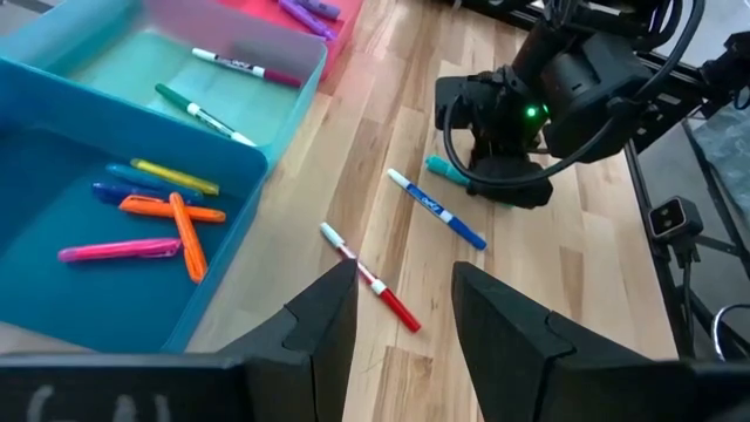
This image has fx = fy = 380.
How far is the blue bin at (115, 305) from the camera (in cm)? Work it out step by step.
Real span ≈ 19.2 cm
Edges: (57, 338), (137, 108)
Apparent span = √((137 − 57)² + (338 − 108)²) = 244 px
Distance = focal length × real span / apparent span = 380 × 19.2 / 244 = 29.9 cm
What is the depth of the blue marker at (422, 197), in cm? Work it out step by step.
Real span ≈ 13.8 cm
Edges: (388, 170), (484, 247)
Apparent span = √((484 − 388)² + (247 − 170)²) = 123 px
Distance = focal length × real span / apparent span = 380 × 13.8 / 123 = 42.6 cm
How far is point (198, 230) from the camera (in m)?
0.348
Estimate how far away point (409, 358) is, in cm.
33.2
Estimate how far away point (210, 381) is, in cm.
3.5
